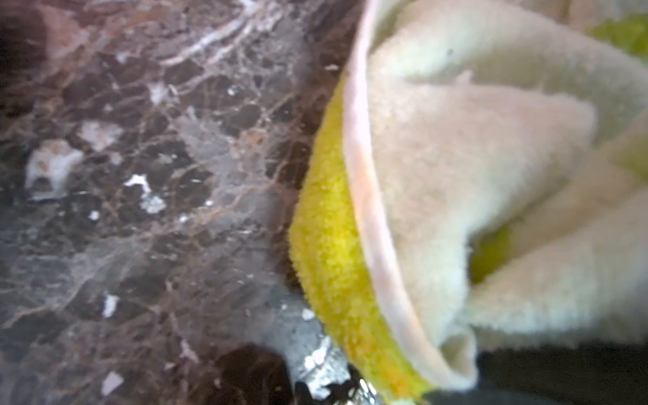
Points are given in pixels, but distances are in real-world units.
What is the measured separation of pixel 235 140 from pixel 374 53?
4.5 cm

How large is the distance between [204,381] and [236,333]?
16mm

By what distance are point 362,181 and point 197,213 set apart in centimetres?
5.2

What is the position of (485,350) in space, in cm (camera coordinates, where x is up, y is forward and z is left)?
(-2.9, 7.1, -3.3)

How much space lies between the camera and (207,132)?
9.5cm

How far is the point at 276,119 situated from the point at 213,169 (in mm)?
25

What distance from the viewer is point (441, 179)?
7.2cm

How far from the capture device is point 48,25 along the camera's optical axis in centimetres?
8.3

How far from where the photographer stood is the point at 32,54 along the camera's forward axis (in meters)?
0.081

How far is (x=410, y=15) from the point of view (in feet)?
0.305

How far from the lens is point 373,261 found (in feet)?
0.211

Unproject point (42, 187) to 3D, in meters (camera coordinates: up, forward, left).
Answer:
(0.004, 0.079, 0.078)

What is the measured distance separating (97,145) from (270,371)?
81 millimetres

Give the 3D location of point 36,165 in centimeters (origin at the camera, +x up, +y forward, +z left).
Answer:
(1.0, 7.9, 8.0)

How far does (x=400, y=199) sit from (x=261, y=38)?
6.9 centimetres

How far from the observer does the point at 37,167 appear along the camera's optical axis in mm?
79

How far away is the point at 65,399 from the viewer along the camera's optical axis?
0.252ft

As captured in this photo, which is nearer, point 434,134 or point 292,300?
point 434,134

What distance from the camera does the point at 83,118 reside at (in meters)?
0.084
